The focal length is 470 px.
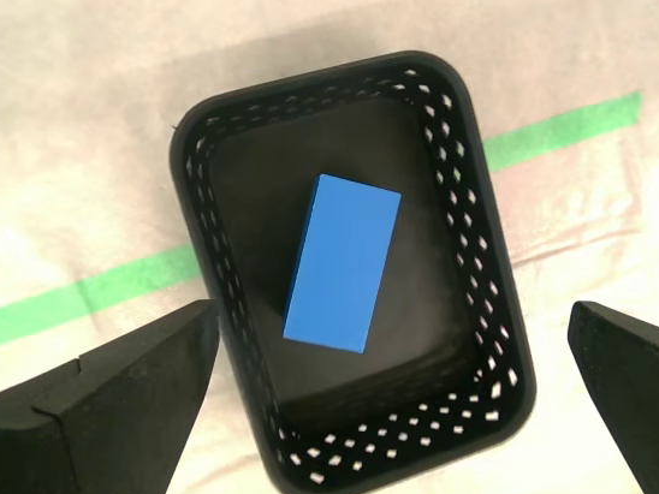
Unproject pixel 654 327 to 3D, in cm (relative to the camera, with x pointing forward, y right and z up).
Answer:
(8.5, 6.1, -1.5)

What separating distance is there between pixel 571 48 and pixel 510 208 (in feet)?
0.341

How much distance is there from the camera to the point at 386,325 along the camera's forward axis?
0.907 feet

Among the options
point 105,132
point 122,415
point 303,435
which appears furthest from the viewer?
point 303,435

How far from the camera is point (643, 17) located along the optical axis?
0.281m

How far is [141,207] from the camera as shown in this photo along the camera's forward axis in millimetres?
255

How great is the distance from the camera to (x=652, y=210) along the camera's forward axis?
0.295 meters

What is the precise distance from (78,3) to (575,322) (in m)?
0.268

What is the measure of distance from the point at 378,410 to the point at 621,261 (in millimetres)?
182

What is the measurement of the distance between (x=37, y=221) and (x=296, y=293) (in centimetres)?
14.2

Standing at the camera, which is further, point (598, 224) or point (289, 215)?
point (598, 224)

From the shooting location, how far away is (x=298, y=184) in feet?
0.864

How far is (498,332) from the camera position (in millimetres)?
247

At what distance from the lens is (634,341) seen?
3.24 inches

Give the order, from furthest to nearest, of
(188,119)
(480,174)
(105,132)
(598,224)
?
(598,224)
(105,132)
(480,174)
(188,119)

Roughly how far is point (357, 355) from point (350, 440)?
4.7cm

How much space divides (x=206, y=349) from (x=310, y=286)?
127 millimetres

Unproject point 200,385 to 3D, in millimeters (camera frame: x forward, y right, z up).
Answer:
(97, -26, -28)

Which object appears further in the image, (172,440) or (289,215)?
(289,215)

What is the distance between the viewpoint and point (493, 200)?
0.722ft

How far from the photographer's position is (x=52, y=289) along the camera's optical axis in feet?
0.832

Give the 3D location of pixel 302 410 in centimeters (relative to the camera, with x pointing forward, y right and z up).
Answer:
(27.5, -1.5, -9.5)

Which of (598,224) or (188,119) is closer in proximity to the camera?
(188,119)
